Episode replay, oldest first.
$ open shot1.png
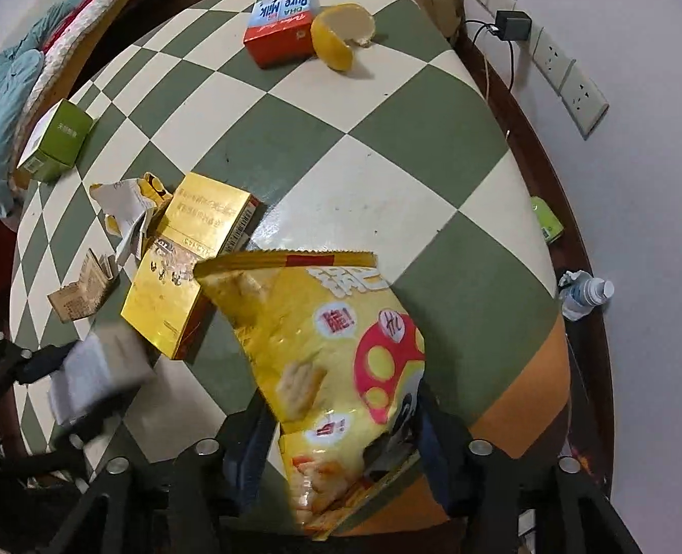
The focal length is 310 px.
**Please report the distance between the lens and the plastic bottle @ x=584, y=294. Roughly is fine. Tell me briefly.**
About 394 millimetres from the camera.

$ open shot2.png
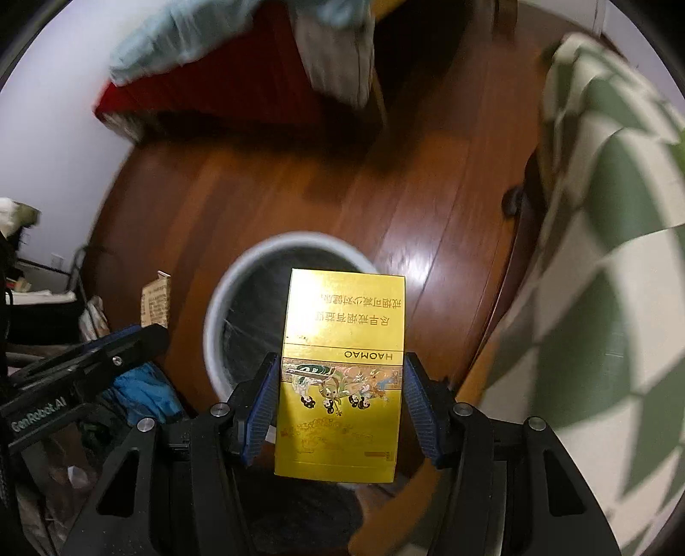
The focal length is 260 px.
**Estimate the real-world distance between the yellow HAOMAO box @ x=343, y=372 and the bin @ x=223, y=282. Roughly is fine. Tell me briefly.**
Just about 266 millimetres.

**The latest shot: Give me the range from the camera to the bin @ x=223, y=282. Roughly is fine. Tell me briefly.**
Roughly 322 millimetres.

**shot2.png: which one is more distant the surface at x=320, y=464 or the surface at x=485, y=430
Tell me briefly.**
It would be the surface at x=320, y=464.

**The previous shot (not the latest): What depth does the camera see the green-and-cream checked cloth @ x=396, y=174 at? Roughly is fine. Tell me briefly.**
Estimated at 155 millimetres.

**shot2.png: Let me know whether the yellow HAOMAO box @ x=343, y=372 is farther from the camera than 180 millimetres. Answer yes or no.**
No.

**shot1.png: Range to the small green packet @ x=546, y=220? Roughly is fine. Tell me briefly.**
Its depth is about 483 millimetres.

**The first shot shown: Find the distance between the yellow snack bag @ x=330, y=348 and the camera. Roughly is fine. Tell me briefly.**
Approximately 82 millimetres.

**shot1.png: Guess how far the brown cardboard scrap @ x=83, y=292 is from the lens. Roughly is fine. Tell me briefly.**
Roughly 187 millimetres from the viewpoint.

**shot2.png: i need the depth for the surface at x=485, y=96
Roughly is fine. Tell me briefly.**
Maybe 552 millimetres.

